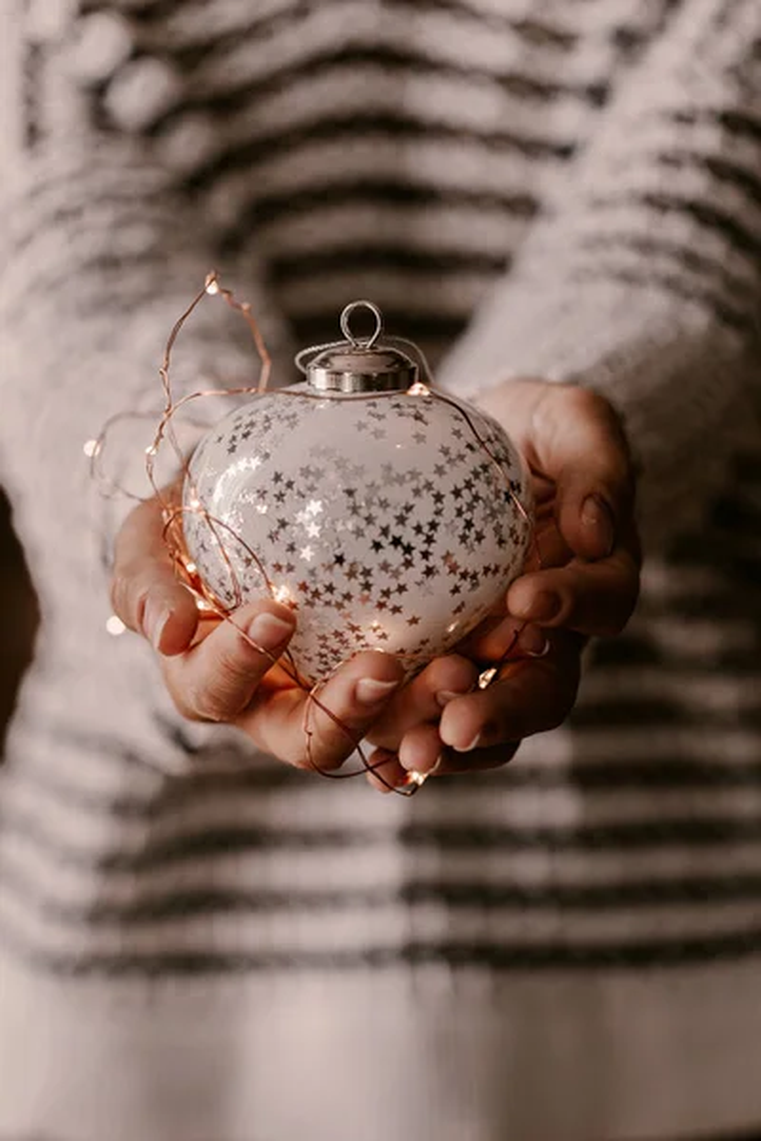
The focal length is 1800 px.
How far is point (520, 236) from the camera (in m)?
0.79
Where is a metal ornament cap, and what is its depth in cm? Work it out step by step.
Location: (362, 360)
Edge pixels: (311, 362), (415, 364)
Span in pixels = sqrt((415 - 311)^2 + (364 - 362)^2) = 104 px
Real span ≈ 3.1 cm
Distance from the camera = focal length * real span / span in pixels = 1800 * 3.1 / 104 = 53.7 cm
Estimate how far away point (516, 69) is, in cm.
75.6
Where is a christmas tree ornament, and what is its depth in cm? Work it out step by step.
Location: (358, 508)
Edge pixels: (191, 463), (526, 550)
Span in pixels = sqrt((526 - 191)^2 + (550 - 463)^2) = 346 px
Real span ≈ 10.1 cm
Distance from the camera = focal length * real span / span in pixels = 1800 * 10.1 / 346 = 52.5 cm
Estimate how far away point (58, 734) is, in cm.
75.1
